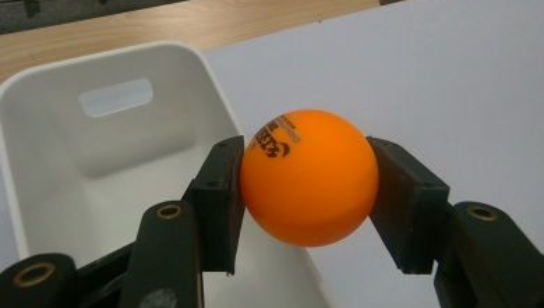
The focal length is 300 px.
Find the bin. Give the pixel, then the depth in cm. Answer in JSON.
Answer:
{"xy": [39, 173], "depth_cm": 15.2}

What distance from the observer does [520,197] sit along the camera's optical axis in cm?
27.4

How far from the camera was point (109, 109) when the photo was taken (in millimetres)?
259

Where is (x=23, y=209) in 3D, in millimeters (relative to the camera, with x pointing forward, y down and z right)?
(118, 22, -98)

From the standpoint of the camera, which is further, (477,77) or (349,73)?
(477,77)

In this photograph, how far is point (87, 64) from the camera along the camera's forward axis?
0.16 m

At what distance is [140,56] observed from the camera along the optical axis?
16.6 cm

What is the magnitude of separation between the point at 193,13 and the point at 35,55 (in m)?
0.17

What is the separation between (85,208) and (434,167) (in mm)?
286

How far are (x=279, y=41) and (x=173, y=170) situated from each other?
18.5 cm

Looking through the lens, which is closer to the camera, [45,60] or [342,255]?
[342,255]

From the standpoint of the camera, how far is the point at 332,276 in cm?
21.8

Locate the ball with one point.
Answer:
[308, 179]

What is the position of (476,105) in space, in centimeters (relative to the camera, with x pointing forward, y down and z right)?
(32.2, -5.2, 22.0)

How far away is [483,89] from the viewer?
0.34 metres

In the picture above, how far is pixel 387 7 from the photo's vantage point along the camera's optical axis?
383 millimetres

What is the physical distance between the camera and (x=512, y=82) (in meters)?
0.35

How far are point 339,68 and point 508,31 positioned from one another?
26.1cm
